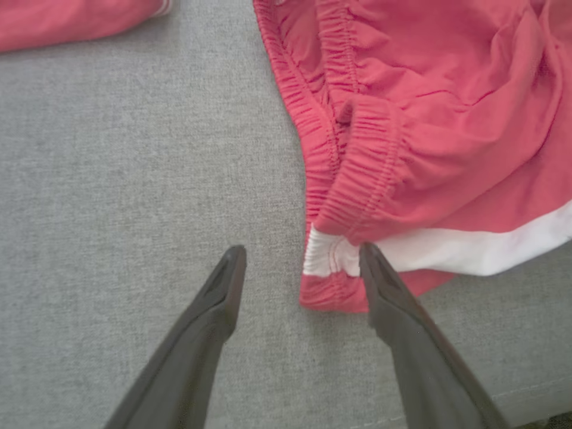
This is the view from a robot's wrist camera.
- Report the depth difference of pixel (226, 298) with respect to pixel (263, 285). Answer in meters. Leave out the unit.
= -0.051
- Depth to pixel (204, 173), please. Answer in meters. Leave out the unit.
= 0.144
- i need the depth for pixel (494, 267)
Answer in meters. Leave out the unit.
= 0.120
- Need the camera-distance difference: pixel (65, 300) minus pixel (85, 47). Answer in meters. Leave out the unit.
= -0.042
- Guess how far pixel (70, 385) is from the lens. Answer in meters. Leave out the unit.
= 0.117
